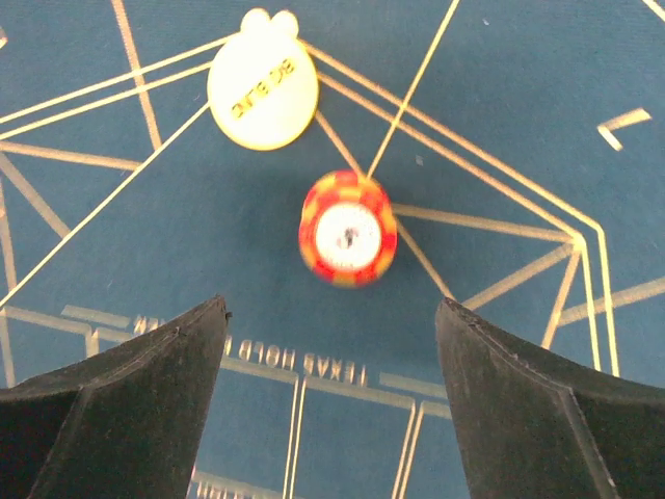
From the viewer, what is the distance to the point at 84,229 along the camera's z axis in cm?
21.4

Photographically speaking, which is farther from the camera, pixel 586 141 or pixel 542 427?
pixel 586 141

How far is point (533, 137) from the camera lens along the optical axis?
16.3 centimetres

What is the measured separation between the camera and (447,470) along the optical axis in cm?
21.8

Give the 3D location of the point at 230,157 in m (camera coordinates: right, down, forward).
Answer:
(-0.048, -0.044, 0.188)

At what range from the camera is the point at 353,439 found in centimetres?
22.3

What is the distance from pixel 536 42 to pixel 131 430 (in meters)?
0.180

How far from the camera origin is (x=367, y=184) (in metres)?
0.170

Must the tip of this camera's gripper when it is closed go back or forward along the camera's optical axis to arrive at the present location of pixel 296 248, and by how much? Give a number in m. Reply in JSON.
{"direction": "forward", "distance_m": 0.047}

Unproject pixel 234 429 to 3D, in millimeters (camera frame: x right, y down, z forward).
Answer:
(-58, 103, 237)

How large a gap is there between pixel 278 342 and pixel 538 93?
16.4cm

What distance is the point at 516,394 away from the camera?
83mm

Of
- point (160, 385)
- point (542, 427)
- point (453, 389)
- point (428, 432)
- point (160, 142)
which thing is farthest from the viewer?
point (428, 432)

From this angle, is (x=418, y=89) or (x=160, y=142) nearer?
(x=418, y=89)

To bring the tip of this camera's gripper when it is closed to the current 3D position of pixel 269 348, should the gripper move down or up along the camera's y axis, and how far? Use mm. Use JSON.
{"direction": "down", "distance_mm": 31}

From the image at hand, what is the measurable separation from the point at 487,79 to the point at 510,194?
47mm

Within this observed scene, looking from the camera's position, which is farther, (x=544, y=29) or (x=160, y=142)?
(x=160, y=142)

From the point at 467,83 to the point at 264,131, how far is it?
0.086m

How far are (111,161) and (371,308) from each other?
14.7 cm

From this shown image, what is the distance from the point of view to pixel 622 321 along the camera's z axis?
0.584 ft

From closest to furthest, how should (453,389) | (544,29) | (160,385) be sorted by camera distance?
(160,385) < (453,389) < (544,29)

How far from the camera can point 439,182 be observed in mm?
175

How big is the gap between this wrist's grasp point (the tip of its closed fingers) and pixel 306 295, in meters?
0.055

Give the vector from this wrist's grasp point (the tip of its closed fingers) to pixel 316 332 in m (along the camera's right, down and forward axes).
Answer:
(-0.007, 0.020, 0.058)

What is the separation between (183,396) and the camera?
0.352ft

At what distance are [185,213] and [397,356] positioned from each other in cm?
12.7

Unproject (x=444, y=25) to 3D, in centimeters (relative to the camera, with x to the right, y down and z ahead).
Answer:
(4.3, -8.8, 15.7)
